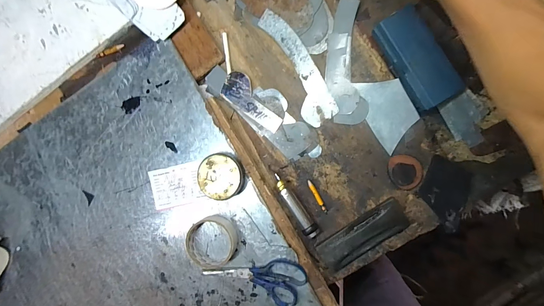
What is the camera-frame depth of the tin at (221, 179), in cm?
45.9
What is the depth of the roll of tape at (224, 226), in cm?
46.3
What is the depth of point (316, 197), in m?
0.460
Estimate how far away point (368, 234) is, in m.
0.438
